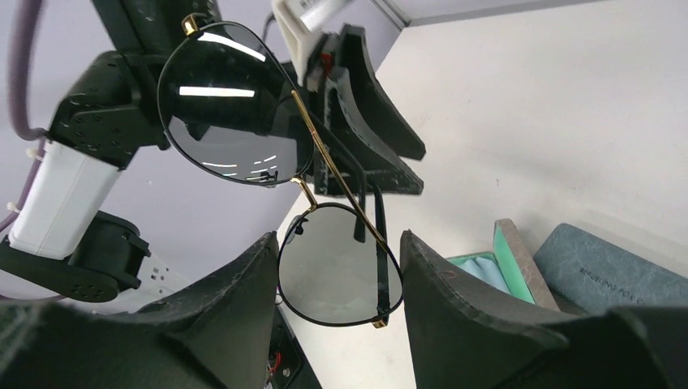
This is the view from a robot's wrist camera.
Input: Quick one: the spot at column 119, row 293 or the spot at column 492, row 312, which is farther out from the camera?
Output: The spot at column 119, row 293
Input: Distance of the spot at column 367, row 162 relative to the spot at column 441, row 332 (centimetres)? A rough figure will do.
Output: Around 17 cm
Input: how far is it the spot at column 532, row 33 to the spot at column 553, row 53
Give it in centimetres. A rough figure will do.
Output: Around 6 cm
